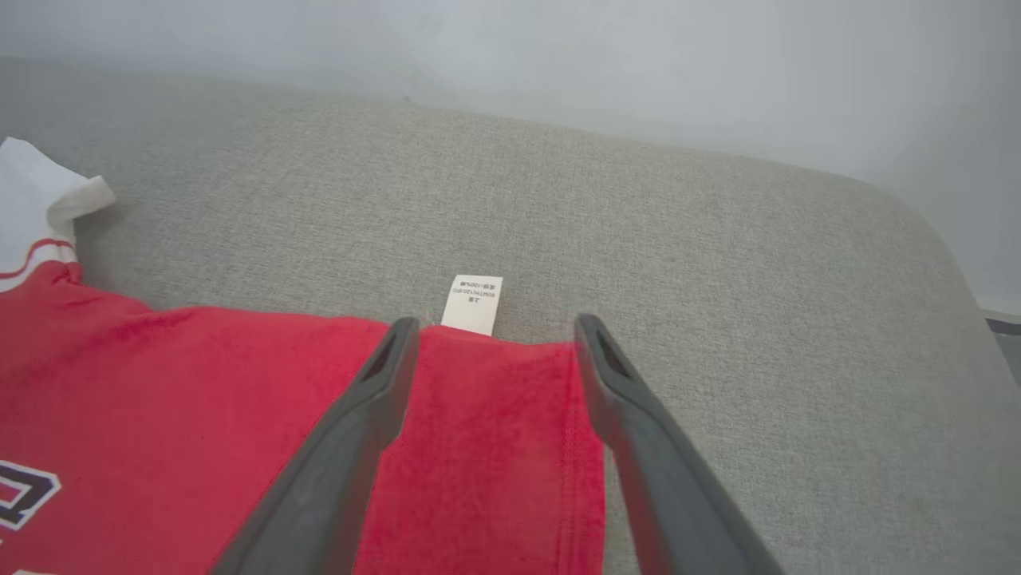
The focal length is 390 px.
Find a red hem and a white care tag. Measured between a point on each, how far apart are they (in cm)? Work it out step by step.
Red hem: pixel (495, 414), depth ≈ 17.3 cm
White care tag: pixel (473, 304), depth ≈ 20.3 cm
Gap in the image plane ≈ 5.1 cm
Depth gap = 20.3 − 17.3 = 3.0 cm
Distance = √(gap in the image plane² + depth gap²) = √(5.1² + 3.0²) = 5.9 cm
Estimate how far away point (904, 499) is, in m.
0.180
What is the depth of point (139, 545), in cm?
13.3
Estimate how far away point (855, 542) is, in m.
0.169
